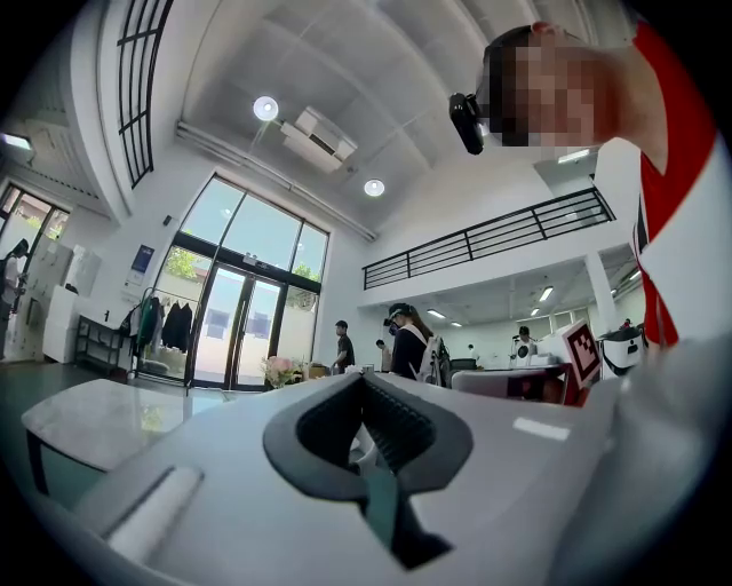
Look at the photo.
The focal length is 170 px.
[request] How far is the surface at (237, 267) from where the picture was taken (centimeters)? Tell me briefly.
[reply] The estimated depth of the surface at (237, 267) from the camera is 309.7 centimeters.
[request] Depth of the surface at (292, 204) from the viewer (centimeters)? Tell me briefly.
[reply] The surface at (292, 204) sits 402.3 centimeters from the camera.
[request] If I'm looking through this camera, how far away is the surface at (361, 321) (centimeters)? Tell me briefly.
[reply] The distance from the camera to the surface at (361, 321) is 510.8 centimeters.
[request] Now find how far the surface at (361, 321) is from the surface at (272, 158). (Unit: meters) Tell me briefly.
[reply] The surface at (361, 321) lies at a distance from the surface at (272, 158) of about 5.125 meters.
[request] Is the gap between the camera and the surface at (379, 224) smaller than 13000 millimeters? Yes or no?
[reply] yes
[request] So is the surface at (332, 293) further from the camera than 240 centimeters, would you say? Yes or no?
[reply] yes
